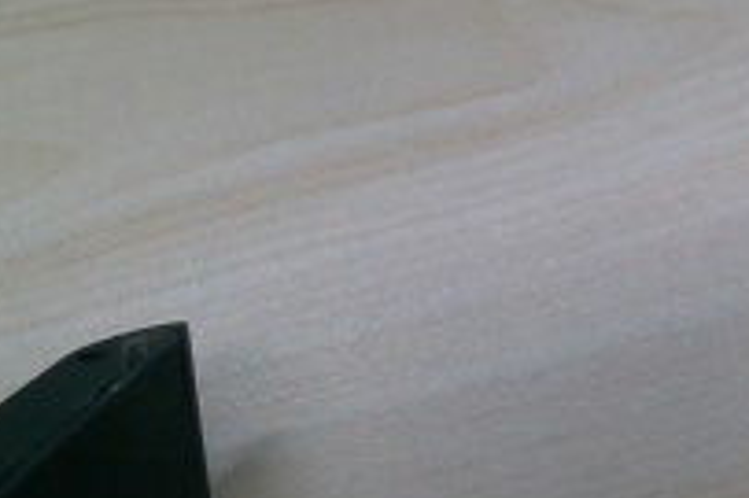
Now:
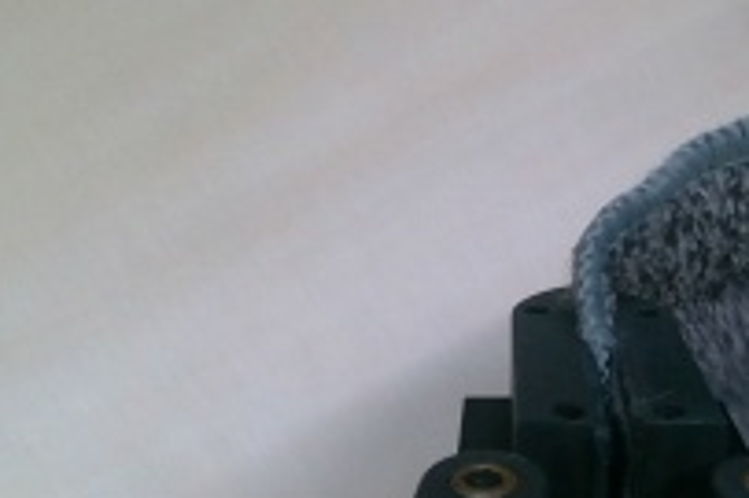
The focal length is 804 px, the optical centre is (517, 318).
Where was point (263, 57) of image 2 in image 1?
out of view
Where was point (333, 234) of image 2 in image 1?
out of view
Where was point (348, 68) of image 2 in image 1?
out of view
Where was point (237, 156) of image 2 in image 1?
out of view
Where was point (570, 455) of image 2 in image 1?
on the gripper
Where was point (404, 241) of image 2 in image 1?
out of view
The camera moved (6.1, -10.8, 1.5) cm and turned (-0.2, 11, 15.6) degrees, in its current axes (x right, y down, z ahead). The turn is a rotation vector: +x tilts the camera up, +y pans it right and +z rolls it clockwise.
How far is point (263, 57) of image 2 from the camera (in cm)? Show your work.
Same point in image 1: out of view, so can't triangulate
Depth by eye ≈ 17.8 cm
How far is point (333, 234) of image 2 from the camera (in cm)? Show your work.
Same point in image 1: out of view, so can't triangulate
Depth by eye ≈ 15.8 cm
